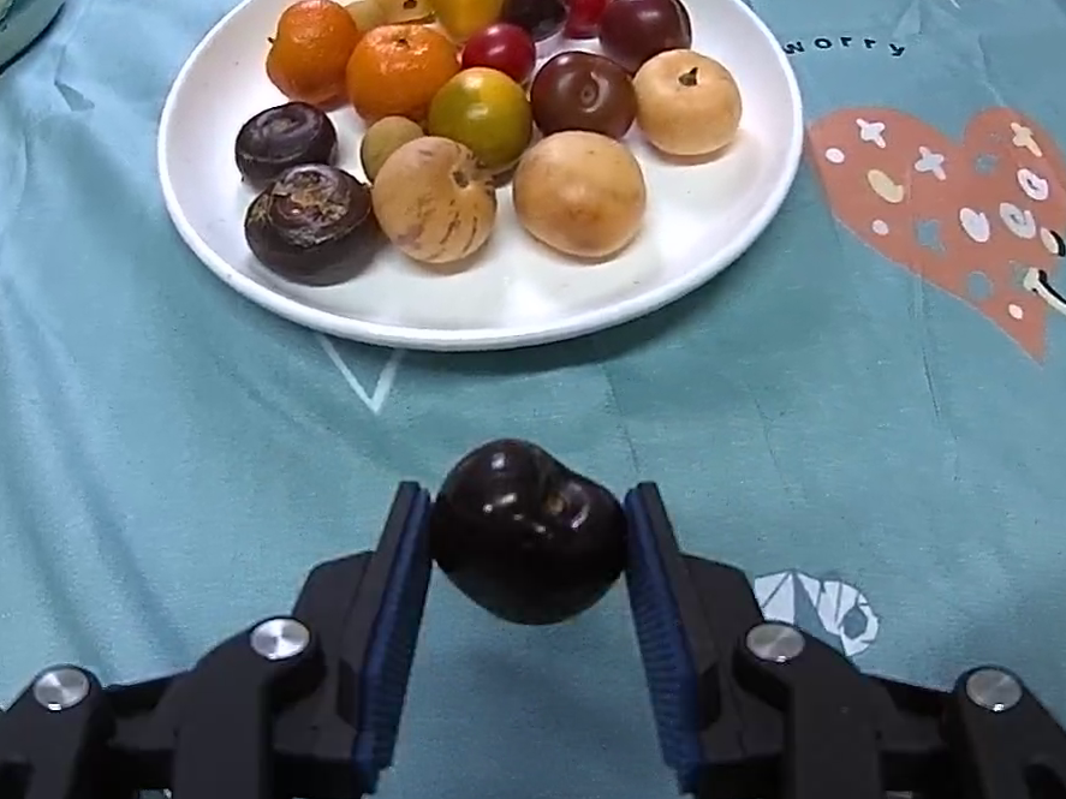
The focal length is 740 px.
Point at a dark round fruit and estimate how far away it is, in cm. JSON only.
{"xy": [307, 225], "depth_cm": 23.2}
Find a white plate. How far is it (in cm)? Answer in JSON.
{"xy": [520, 296], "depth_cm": 24.7}
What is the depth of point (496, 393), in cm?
23.5
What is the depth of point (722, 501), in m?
0.216
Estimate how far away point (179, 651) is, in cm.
18.4
